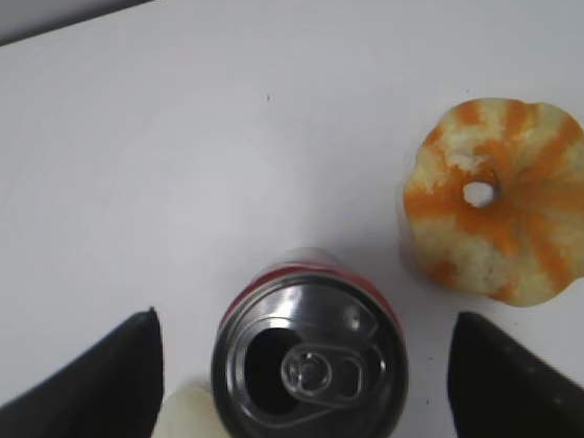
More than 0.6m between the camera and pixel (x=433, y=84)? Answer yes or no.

No

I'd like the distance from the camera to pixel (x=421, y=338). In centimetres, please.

Looks like 28.1cm.

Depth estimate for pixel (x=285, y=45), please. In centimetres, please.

29.1cm or so.

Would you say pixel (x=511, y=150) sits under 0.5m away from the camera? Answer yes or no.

Yes

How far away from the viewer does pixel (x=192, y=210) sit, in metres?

0.287m, roughly.

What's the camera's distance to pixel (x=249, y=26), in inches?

11.5in or so.

